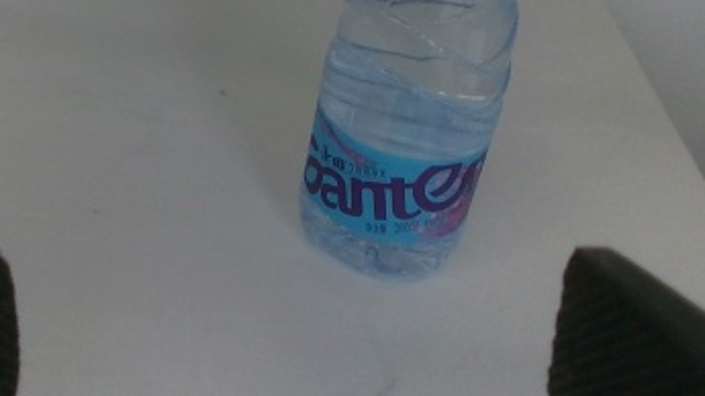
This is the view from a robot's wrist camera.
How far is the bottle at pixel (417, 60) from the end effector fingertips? 7.6 inches
